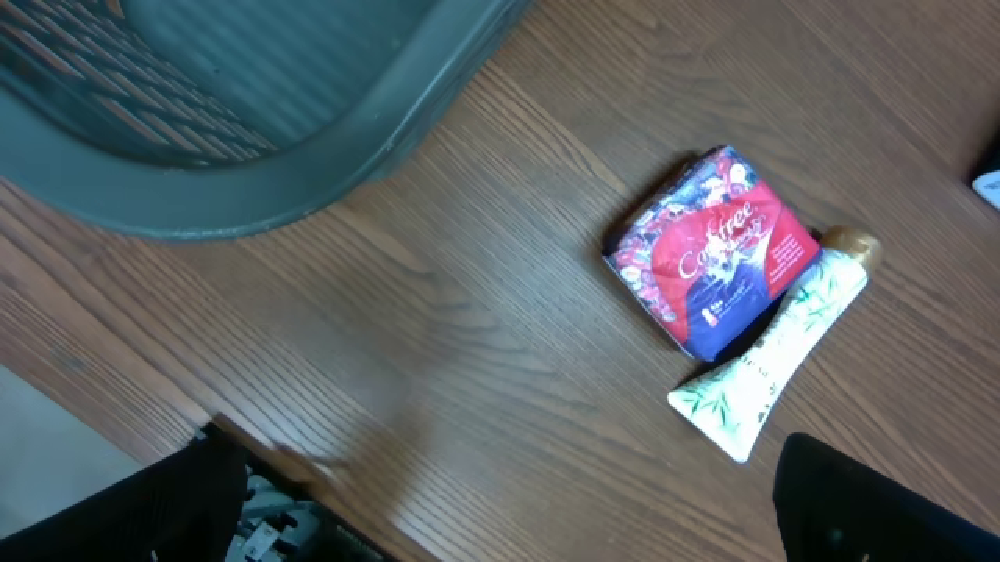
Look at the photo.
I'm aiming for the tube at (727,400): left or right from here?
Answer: right
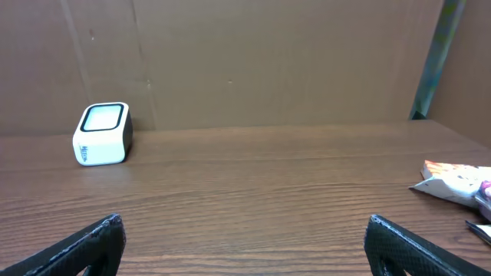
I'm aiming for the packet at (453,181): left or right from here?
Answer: right
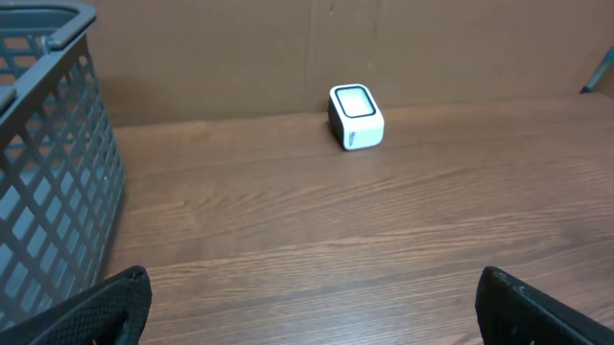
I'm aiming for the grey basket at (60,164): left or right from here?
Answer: left
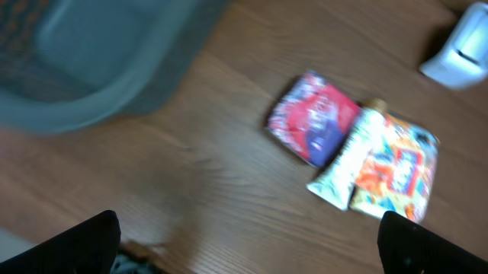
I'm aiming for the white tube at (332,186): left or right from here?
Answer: right
